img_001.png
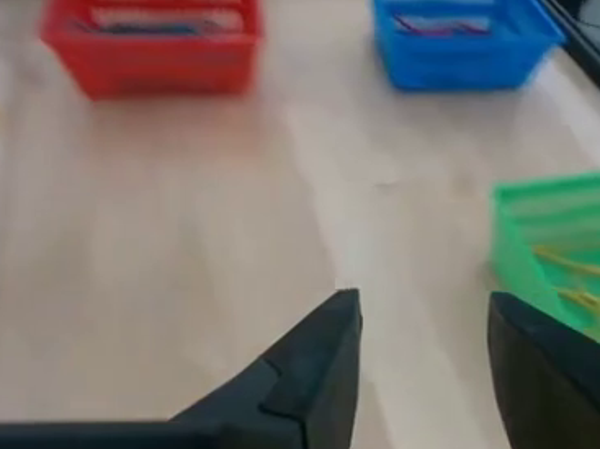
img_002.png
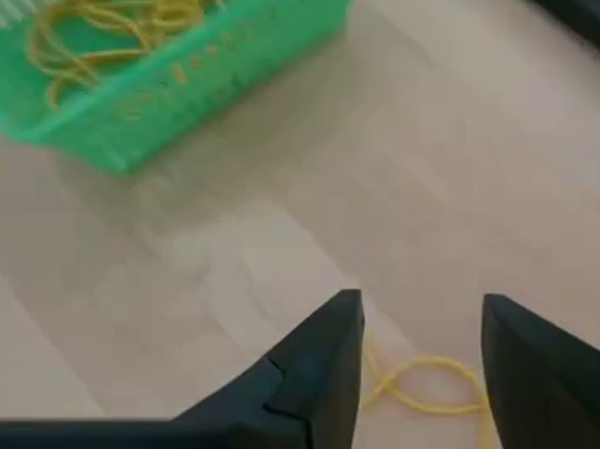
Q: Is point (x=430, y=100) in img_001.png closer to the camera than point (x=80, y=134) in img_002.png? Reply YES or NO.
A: NO
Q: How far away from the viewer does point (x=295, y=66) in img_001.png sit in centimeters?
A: around 46.5 cm
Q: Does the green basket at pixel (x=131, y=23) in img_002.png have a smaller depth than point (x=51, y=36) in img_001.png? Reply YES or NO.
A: YES
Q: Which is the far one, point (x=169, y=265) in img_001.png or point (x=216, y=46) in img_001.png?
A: point (x=216, y=46) in img_001.png
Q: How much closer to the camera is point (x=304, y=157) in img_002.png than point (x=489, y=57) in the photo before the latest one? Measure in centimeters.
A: 19.8 cm
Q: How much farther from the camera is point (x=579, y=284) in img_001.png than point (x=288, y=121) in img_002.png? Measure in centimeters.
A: 9.4 cm
